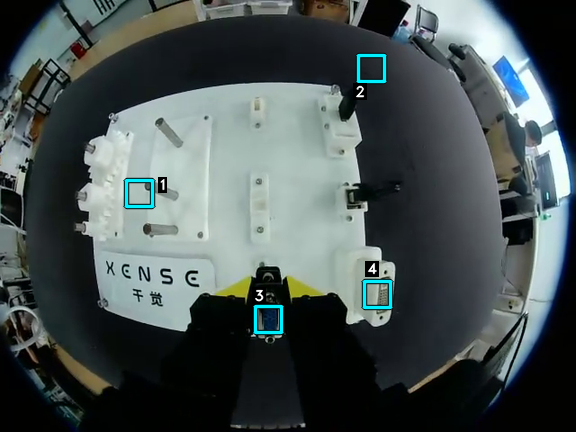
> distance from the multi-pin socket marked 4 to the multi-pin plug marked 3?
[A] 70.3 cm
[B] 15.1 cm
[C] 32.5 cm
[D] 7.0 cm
D
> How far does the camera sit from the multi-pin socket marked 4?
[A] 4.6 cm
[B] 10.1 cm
B
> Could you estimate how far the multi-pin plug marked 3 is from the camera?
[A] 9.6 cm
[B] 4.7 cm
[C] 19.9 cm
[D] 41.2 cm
A
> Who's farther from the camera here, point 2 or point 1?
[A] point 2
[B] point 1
A
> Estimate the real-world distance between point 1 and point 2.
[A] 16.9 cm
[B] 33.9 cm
B
